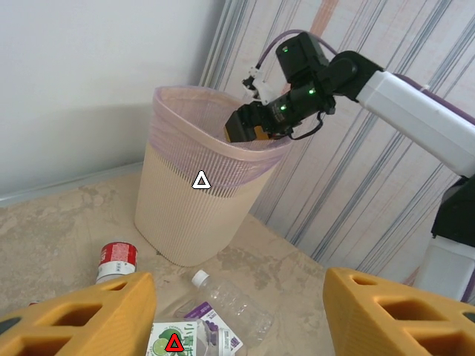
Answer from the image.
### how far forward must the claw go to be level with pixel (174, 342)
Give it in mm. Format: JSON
{"answer_mm": 189}

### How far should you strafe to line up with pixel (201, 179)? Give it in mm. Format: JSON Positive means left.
{"left_mm": 59}

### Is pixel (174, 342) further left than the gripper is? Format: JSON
{"answer": true}

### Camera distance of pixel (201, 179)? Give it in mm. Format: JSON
{"answer_mm": 487}

